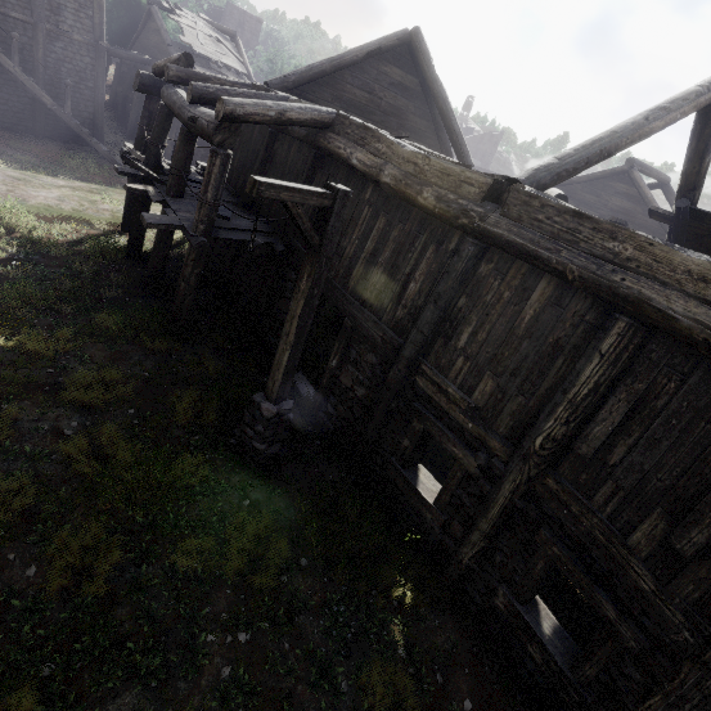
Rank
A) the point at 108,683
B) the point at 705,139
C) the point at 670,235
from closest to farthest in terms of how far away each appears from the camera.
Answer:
the point at 108,683, the point at 705,139, the point at 670,235

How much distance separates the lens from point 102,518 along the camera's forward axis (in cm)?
538

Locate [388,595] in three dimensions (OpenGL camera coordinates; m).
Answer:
(0.47, -3.41, -6.05)

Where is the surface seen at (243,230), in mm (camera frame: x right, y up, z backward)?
(-2694, 3011, -9662)

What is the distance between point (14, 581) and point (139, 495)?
1505mm

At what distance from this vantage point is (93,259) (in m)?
11.7

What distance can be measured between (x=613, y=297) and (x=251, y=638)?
5.79 m

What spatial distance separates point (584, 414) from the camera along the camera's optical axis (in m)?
5.04

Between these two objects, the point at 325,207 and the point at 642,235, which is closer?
the point at 642,235

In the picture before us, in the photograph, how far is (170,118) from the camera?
10.7m

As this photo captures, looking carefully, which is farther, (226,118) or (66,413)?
(226,118)

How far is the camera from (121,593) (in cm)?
483

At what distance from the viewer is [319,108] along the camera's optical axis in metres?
8.38

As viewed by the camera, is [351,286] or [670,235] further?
[670,235]

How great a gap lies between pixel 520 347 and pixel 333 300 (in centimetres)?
410

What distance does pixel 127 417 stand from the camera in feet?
23.4

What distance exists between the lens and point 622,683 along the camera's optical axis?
4848 millimetres

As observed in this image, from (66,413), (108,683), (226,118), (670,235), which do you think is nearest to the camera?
(108,683)

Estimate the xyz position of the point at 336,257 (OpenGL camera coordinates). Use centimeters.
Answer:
(-42, 207, -854)

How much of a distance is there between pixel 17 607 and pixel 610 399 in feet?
22.7

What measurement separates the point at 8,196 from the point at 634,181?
23992 mm

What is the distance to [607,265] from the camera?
15.8 ft

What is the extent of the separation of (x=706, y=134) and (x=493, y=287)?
6682 millimetres
